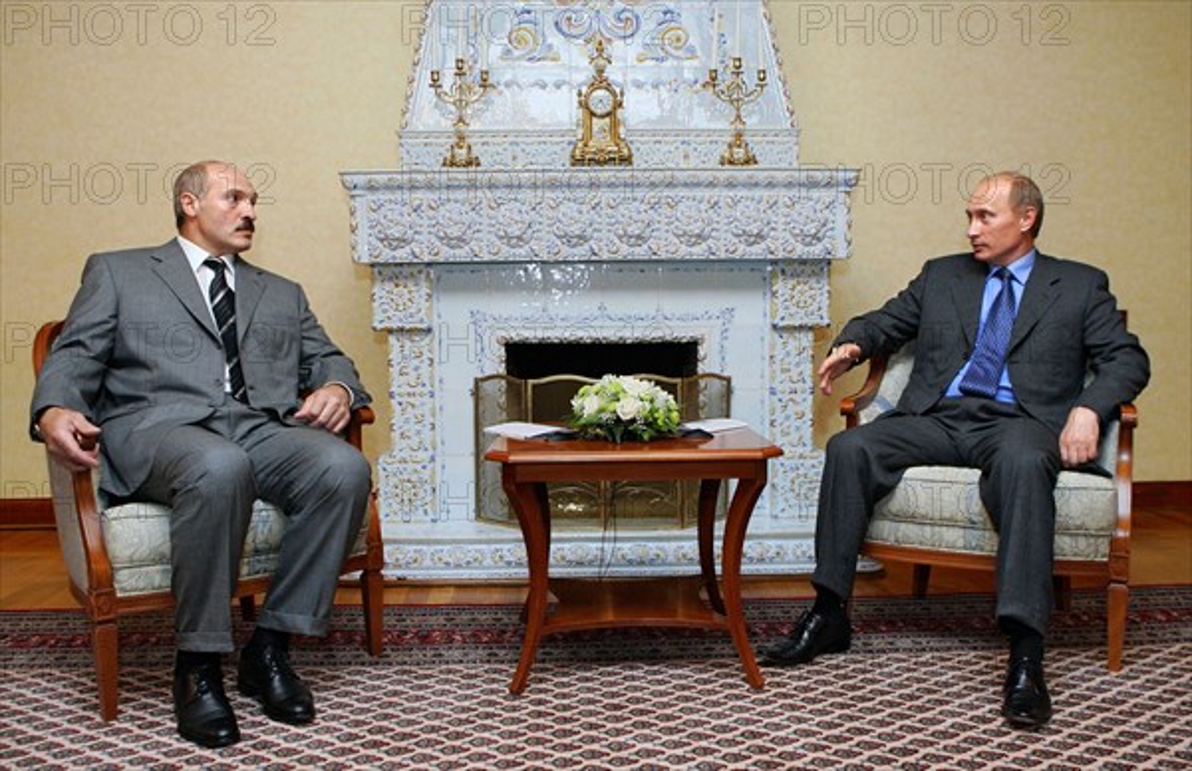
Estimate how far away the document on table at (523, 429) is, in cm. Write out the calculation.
Opposite edges: (484, 430), (573, 431)
Physical size ≈ 25.2 cm
Size in the image = sqrt((573 - 484)^2 + (431 - 430)^2) = 89 px
Focal length ≈ 1140 px
Depth = focal length * physical size / size in the image = 1140 * 25.2 / 89 = 322.8 cm
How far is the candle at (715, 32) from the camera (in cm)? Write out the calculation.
Opposite edges: (715, 4), (712, 69)
Physical size ≈ 26.3 cm
Size in the image = sqrt((715 - 712)^2 + (69 - 4)^2) = 65 px
Depth = focal length * physical size / size in the image = 1140 * 26.3 / 65 = 461.3 cm
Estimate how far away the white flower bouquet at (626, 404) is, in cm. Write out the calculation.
Opposite edges: (571, 410), (679, 406)
Physical size ≈ 28.9 cm
Size in the image = sqrt((679 - 571)^2 + (410 - 406)^2) = 108 px
Depth = focal length * physical size / size in the image = 1140 * 28.9 / 108 = 305.1 cm
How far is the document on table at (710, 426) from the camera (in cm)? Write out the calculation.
Opposite edges: (682, 429), (747, 423)
Physical size ≈ 19.2 cm
Size in the image = sqrt((747 - 682)^2 + (429 - 423)^2) = 65 px
Depth = focal length * physical size / size in the image = 1140 * 19.2 / 65 = 336.7 cm
